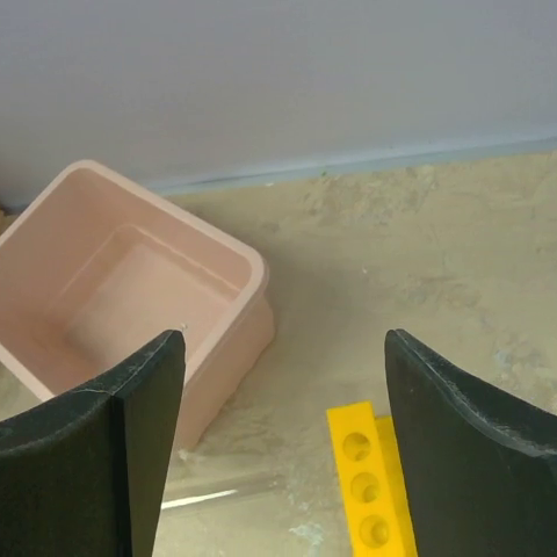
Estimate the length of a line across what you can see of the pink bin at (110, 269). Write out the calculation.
Physical size ≈ 29.3 cm
Edges: (12, 225), (235, 388)
Size in pixels = sqrt((235 - 12)^2 + (388 - 225)^2) = 276 px
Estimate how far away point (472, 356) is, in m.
0.510
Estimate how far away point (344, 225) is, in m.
0.615
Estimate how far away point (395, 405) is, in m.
0.134
